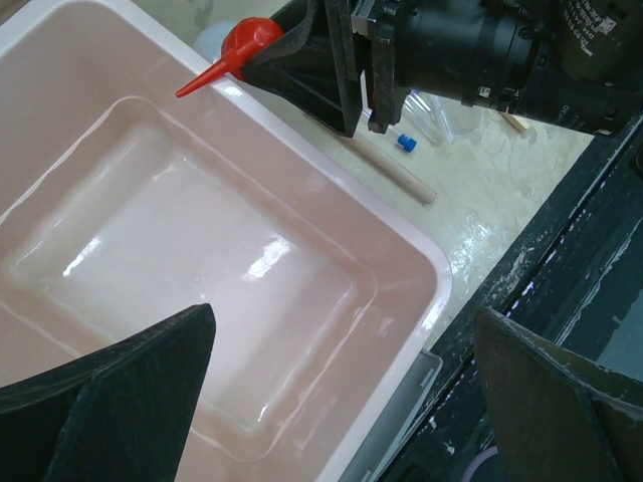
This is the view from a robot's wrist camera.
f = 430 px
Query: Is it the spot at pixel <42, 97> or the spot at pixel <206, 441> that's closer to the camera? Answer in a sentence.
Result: Of the spot at pixel <206, 441> and the spot at pixel <42, 97>, the one nearer the lens is the spot at pixel <42, 97>.
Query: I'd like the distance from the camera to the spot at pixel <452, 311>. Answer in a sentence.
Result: Along the camera's viewing axis, the spot at pixel <452, 311> is 42.0 centimetres out.
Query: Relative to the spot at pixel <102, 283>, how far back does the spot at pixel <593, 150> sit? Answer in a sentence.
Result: The difference in camera distance, the spot at pixel <593, 150> minus the spot at pixel <102, 283>, is 10.2 centimetres.
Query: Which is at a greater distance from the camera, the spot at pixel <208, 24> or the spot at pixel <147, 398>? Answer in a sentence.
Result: Checking the spot at pixel <208, 24> against the spot at pixel <147, 398>, the farther from the camera turns out to be the spot at pixel <208, 24>.
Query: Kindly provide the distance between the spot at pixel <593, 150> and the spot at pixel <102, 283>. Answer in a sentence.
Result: A string stretched from the spot at pixel <593, 150> to the spot at pixel <102, 283> would measure 51.9 centimetres.
